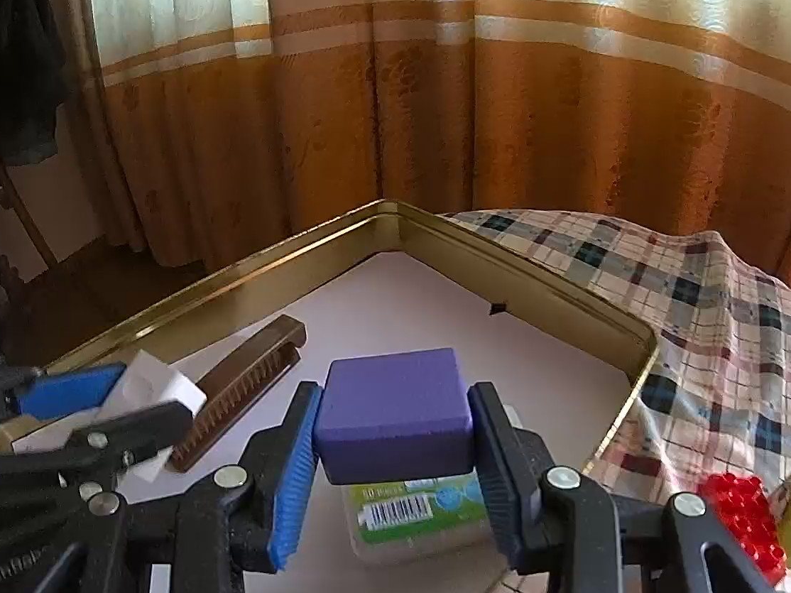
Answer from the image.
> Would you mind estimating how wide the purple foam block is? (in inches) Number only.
1.5
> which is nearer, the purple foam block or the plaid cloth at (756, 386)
purple foam block
